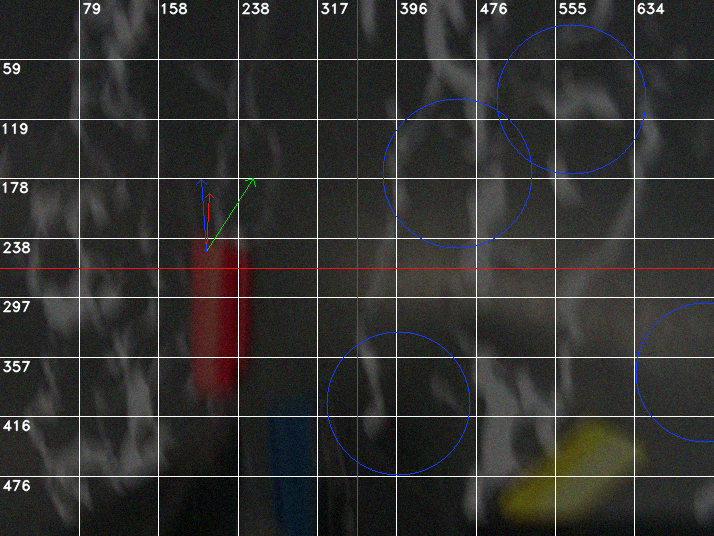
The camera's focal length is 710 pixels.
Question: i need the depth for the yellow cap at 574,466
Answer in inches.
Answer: about 6.8 inches

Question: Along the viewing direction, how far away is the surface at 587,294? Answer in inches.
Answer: about 7.3 inches

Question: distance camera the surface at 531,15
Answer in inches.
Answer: about 7.6 inches

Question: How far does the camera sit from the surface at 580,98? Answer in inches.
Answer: about 7.5 inches

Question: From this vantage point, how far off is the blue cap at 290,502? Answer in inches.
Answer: about 7.1 inches

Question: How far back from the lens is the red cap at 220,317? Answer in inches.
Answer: about 7.3 inches

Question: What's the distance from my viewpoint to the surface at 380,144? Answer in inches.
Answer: about 7.7 inches

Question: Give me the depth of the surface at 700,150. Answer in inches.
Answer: about 7.3 inches

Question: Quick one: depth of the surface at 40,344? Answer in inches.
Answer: about 8.0 inches

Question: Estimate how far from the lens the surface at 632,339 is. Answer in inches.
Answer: about 7.2 inches

